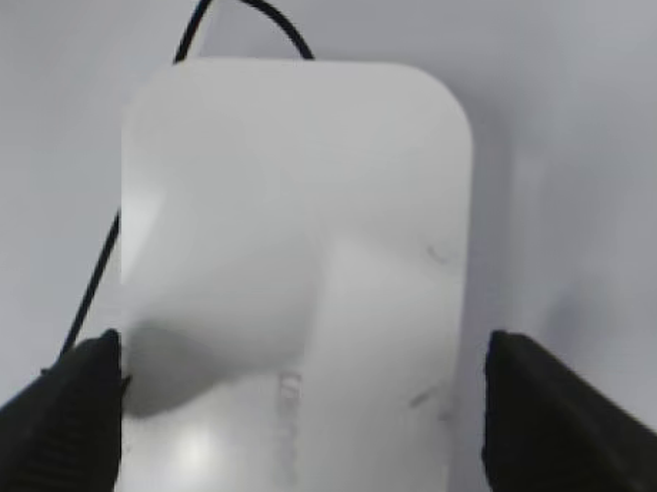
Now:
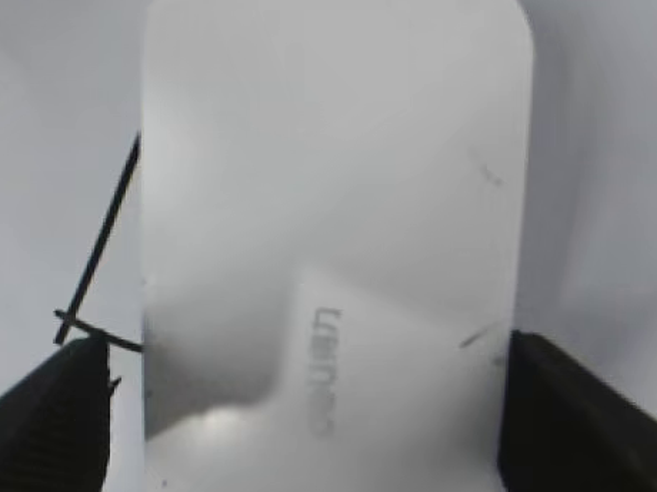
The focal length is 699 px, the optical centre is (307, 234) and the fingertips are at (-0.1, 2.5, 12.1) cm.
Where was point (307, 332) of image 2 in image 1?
[272, 394]
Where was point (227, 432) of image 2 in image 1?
[198, 480]
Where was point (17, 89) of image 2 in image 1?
[8, 167]
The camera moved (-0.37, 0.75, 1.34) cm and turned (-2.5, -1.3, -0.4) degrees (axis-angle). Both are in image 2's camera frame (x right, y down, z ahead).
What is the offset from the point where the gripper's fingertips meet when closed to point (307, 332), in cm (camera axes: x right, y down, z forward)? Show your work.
Match in image 1: (272, 394)
Lens distortion: small
Without the rotation = (272, 394) rotated by (2.5, 1.3, 0.4) degrees = (287, 362)
Parallax in y = 362 - 332 = 30 px
Pixels from centre = 362 - 234 = 128 px
Depth = (focal length * move down - pixels from centre * move ahead) / parallax = (699 * 0.75 - 128 * 1.34) / 30 = (524.25 - 171.52) / 30 = 352.73 / 30 = 11.8 cm
Right of the camera = (x - centre x) * depth / focal length = (307 - 307) * 11.8 / 699 = 0.0 cm
Down from the camera = (y - centre y) * depth / focal length = (332 - 234) * 11.8 / 699 = 1.7 cm
From the fingertips = (right, down, depth) - fingertips = (0.0, 1.7, 11.8) - (-0.1, 2.5, 12.1) = (0.1, -0.8, -0.3) cm
Between the fingers? yes
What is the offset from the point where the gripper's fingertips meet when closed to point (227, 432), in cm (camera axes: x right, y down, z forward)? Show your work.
Match in image 1: (198, 480)
Lens distortion: small, but the parallax is too slight for a reliable depth
Depth ~ 11.7 cm
Right of the camera = (x - centre x) * depth / focal length = (227 - 307) * 11.7 / 699 = -1.3 cm
Down from the camera = (y - centre y) * depth / focal length = (432 - 234) * 11.7 / 699 = 3.3 cm
From the fingertips = (right, down, depth) - fingertips = (-1.3, 3.3, 11.7) - (-0.1, 2.5, 12.1) = (-1.2, 0.8, -0.4) cm
Between the fingers? yes
